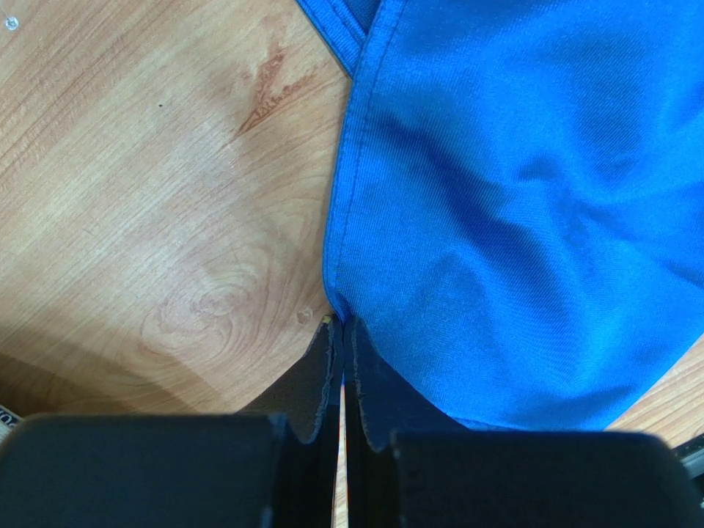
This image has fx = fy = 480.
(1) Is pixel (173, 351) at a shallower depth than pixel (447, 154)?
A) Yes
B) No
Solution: B
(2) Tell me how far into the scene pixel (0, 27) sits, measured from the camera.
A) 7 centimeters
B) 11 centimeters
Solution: B
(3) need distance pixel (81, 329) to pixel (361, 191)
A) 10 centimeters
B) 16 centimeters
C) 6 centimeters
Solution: A
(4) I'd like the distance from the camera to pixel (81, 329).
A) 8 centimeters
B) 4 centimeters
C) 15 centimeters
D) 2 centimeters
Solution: C
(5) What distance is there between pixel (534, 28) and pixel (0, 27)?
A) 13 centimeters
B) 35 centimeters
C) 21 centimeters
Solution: A
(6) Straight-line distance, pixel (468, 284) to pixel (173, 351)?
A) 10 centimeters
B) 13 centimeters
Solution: A
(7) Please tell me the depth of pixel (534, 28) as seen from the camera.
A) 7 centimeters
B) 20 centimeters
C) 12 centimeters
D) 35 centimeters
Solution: C
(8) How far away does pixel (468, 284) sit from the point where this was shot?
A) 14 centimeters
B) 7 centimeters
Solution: A
